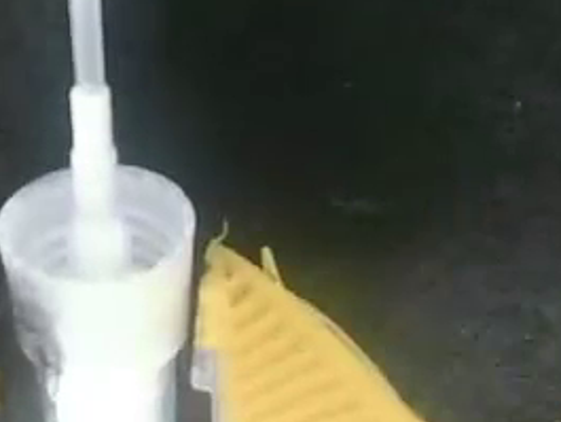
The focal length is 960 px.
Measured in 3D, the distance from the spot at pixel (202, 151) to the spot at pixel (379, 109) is 0.024 m.
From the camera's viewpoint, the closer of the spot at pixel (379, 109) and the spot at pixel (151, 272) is the spot at pixel (151, 272).
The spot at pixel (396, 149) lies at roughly 0.131 m from the camera.
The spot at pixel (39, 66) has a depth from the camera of 0.119 m.
